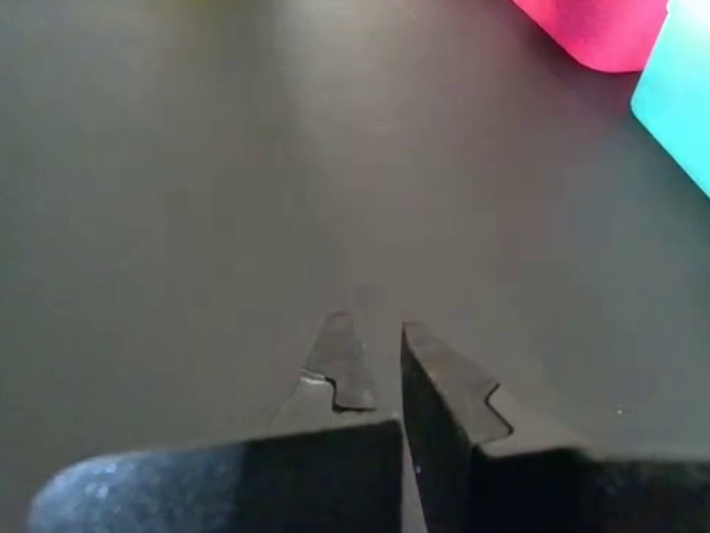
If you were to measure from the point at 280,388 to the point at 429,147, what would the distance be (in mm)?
125

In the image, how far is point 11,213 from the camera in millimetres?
162

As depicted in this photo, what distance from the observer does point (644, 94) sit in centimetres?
23.1

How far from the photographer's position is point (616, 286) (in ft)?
0.555

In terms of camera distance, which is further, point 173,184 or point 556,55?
point 556,55

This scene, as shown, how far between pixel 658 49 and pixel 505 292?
0.150 metres

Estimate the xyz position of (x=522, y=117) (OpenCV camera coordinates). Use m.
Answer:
(0.080, -0.071, 0.229)

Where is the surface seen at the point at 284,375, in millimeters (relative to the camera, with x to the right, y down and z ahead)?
(-20, 31, 136)

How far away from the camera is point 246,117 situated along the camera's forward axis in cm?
20.8

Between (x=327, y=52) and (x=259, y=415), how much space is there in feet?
0.633

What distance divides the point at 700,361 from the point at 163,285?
17.3cm

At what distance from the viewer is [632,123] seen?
236mm

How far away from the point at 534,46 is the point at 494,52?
1.10 inches

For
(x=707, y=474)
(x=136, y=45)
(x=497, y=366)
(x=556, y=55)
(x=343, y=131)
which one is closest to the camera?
(x=707, y=474)

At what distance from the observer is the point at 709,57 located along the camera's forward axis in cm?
19.4

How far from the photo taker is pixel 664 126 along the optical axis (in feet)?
0.729

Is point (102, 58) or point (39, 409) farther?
point (102, 58)

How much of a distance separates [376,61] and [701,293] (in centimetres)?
17.9

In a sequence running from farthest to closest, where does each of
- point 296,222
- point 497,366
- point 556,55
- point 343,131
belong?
point 556,55
point 343,131
point 296,222
point 497,366

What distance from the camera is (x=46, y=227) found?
16.0 cm

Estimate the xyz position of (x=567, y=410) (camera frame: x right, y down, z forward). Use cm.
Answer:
(6.1, 4.2, 13.8)

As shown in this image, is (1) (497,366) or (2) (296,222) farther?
(2) (296,222)

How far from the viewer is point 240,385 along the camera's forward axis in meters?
0.133
